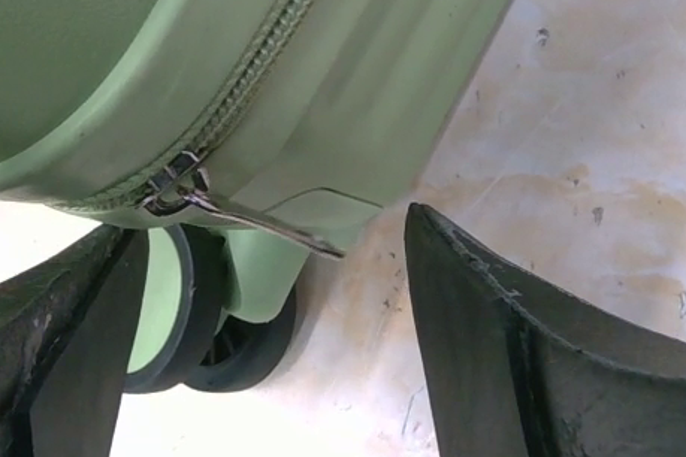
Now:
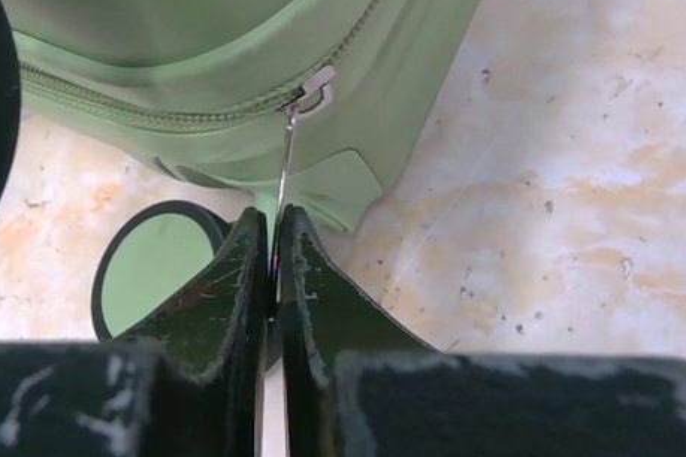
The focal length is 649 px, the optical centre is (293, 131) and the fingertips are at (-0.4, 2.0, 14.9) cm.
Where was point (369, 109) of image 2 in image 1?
[333, 142]
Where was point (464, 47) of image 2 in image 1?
[518, 1]
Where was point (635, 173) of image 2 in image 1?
out of view
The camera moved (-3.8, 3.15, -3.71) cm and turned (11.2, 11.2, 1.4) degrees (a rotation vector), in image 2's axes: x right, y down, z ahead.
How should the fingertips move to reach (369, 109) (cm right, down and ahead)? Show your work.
Match in image 1: (333, 142)
Lens distortion: small
With the camera's turn undone = (333, 142) rotated by (-11.2, -11.2, -1.4) degrees = (206, 272)
Parallax in x = 206 - 369 = -163 px
Pixels from centre = 206 - 293 = -87 px
Depth = (focal length * move right - pixels from centre * move ahead) / parallax = (649 * (-3.8) - (-87) * (-3.71)) / (-163) = (-2466.2 - 322.77) / (-163) = -2788.97 / (-163) = 17.1 cm
Right of the camera = (x - centre x) * depth / focal length = (369 - 293) * 17.1 / 649 = 2.0 cm
Down from the camera = (y - centre y) * depth / focal length = (109 - 131) * 17.1 / 649 = -0.6 cm
From the fingertips = (right, down, depth) - fingertips = (2.0, -0.6, 17.1) - (-0.4, 2.0, 14.9) = (2.4, -2.6, 2.2) cm
Between the fingers? no
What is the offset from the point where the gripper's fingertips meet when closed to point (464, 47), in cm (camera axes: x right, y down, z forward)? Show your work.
Match in image 1: (518, 1)
Lens distortion: small
With the camera's turn undone = (518, 1) rotated by (-11.2, -11.2, -1.4) degrees = (379, 129)
Parallax in x = 379 - 464 = -85 px
Pixels from centre = 379 - 293 = 86 px
Depth = (focal length * move right - pixels from centre * move ahead) / parallax = (649 * (-3.8) - 86 * (-3.71)) / (-85) = (-2466.2 - (-319.06)) / (-85) = -2147.14 / (-85) = 25.3 cm
Right of the camera = (x - centre x) * depth / focal length = (464 - 293) * 25.3 / 649 = 6.7 cm
Down from the camera = (y - centre y) * depth / focal length = (47 - 131) * 25.3 / 649 = -3.3 cm
From the fingertips = (right, down, depth) - fingertips = (6.7, -3.3, 25.3) - (-0.4, 2.0, 14.9) = (7.1, -5.3, 10.4) cm
Between the fingers? no
